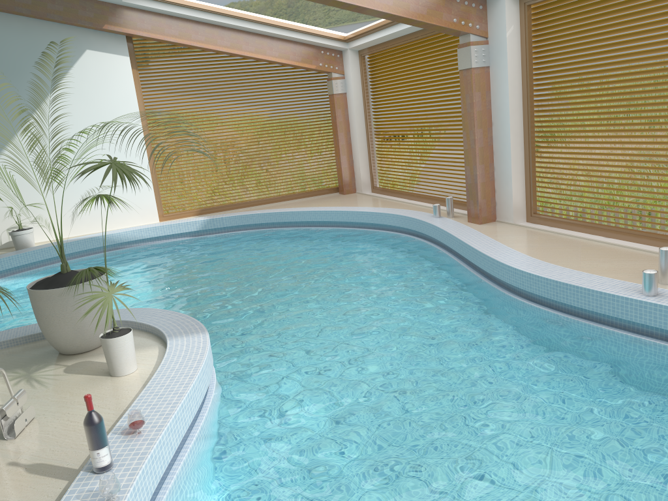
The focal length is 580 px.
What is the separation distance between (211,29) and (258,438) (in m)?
9.42

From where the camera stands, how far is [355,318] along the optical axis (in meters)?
5.95

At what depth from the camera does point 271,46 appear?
11.7m

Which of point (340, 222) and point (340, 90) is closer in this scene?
point (340, 222)

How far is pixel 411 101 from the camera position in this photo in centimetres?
1107

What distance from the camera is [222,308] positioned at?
6726 mm

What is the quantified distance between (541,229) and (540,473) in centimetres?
494

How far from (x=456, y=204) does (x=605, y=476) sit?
22.9 feet

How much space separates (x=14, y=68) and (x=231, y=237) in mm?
4885

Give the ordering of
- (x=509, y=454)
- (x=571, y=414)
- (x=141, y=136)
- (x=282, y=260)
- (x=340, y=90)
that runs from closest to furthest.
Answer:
(x=509, y=454), (x=571, y=414), (x=282, y=260), (x=141, y=136), (x=340, y=90)

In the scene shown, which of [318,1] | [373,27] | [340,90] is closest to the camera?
[318,1]

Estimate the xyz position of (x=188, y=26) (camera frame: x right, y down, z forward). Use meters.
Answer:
(-2.80, -4.30, 11.09)

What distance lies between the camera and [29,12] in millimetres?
10074

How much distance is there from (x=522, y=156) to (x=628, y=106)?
1.62 meters

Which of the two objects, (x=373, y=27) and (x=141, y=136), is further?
(x=141, y=136)

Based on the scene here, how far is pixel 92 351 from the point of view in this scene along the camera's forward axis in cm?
512

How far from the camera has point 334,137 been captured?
12.9 meters

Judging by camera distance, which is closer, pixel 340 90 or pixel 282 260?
pixel 282 260

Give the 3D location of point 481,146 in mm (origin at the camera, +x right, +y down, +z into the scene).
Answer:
(2091, -1473, 8188)

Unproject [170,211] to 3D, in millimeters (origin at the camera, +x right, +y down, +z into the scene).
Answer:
(-5861, -1416, 20751)

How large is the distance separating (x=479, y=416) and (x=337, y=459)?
101 cm

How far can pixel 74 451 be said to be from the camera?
11.5 feet

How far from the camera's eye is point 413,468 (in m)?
3.39
